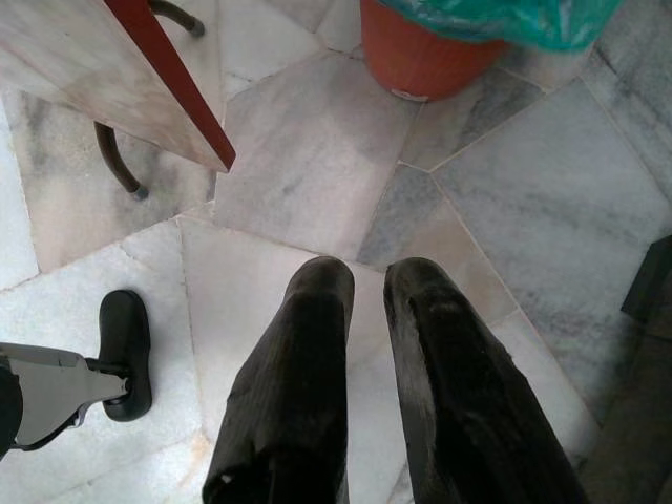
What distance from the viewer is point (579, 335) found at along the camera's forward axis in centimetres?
66.0

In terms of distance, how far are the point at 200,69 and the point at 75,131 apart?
22.2 centimetres

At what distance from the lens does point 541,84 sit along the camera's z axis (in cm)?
68.1

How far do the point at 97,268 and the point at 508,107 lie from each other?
70.3cm

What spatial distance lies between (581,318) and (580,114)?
0.329 meters

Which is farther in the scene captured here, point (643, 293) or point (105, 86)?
point (643, 293)

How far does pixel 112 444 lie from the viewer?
0.647m

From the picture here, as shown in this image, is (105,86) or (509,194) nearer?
(105,86)

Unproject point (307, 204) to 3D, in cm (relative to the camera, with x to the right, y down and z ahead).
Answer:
(-4.4, -7.0, 66.5)

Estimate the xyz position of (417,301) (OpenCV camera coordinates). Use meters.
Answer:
(0.015, 0.009, 0.075)

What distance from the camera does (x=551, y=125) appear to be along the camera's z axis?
0.677m

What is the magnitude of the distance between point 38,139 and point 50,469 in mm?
517

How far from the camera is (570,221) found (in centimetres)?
66.8

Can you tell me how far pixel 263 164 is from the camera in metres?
0.668

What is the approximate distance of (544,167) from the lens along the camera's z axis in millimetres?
672

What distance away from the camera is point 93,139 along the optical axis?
66.7 centimetres

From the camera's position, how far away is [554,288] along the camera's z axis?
0.662 meters

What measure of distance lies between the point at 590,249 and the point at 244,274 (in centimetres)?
55.1

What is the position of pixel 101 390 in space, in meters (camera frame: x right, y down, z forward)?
(-0.291, 0.176, 0.524)

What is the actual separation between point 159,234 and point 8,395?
334 mm

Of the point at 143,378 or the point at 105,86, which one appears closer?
the point at 105,86
